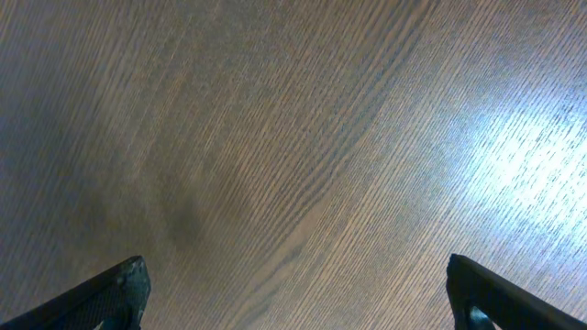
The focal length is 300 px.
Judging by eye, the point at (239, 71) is 20.6 centimeters from the camera.
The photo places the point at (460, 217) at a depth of 20.1 centimeters.
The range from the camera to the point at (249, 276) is 21.9 centimeters.
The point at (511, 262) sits 20.0 centimeters from the camera.
